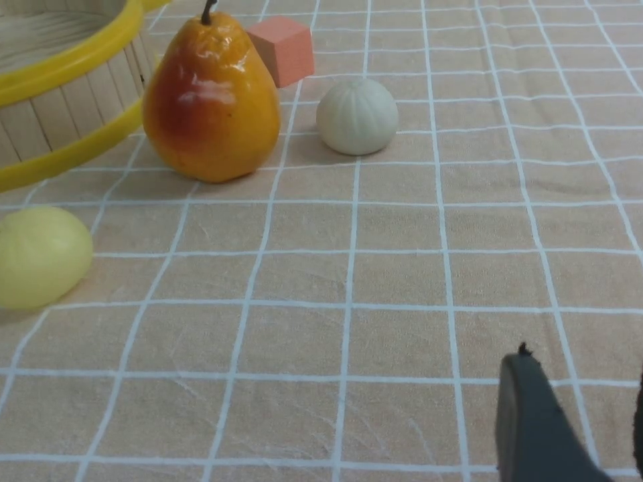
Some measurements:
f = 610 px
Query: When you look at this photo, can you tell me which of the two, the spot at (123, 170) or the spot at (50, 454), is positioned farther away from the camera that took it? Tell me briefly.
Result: That's the spot at (123, 170).
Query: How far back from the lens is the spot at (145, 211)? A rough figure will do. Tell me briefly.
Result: Approximately 0.35 m.
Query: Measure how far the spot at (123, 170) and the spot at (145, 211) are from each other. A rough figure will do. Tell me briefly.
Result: ~0.05 m
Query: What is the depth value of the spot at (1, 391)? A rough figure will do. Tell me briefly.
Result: About 0.26 m from the camera.
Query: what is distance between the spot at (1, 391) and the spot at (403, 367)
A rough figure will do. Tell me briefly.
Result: About 0.17 m, straight-line.
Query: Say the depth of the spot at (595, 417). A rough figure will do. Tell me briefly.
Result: Roughly 0.23 m from the viewpoint.
